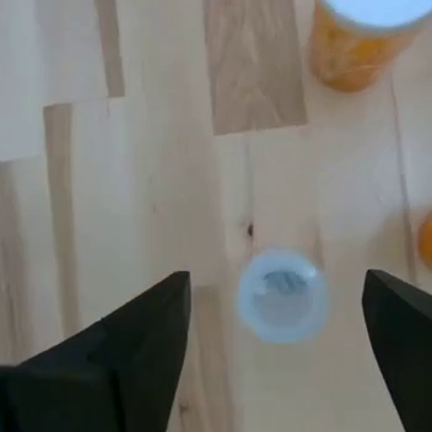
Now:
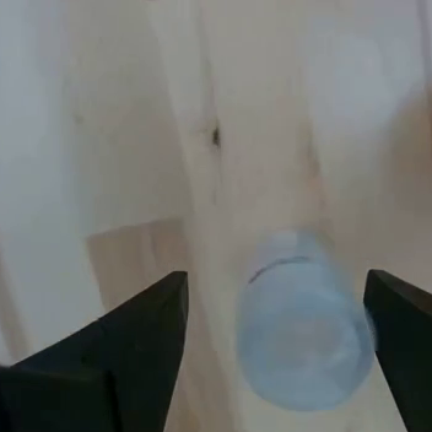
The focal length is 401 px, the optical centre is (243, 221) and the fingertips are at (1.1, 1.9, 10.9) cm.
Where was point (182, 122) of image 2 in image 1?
[227, 216]
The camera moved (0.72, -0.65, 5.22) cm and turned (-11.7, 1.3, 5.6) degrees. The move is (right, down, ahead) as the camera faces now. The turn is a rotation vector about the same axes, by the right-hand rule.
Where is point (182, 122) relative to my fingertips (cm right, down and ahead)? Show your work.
Match in image 1: (227, 216)
Lens distortion: small
Corrected for the turn = (227, 216) rotated by (11.7, -1.3, -5.6) degrees = (213, 135)
Parallax in x = 213 − 182 = 31 px
Pixels from centre = 213 − 243 = -30 px
Depth = (focal length × move right − pixels from centre × move ahead) ÷ parallax = (401 × 0.72 − (-30) × 5.22) ÷ 31 = (288.72 − (-156.6)) ÷ 31 = 445.32 ÷ 31 = 14.4 cm
Right of the camera = (x − centre x) × depth ÷ focal length = (182 − 243) × 14.4 ÷ 401 = -2.2 cm
Down from the camera = (y − centre y) × depth ÷ focal length = (122 − 221) × 14.4 ÷ 401 = -3.6 cm
From the fingertips = (right, down, depth) − fingertips = (-2.2, -3.6, 14.4) − (1.1, 1.9, 10.9) = (-3.3, -5.5, 3.5) cm
If I closed now, would that point be between the fingertips? no
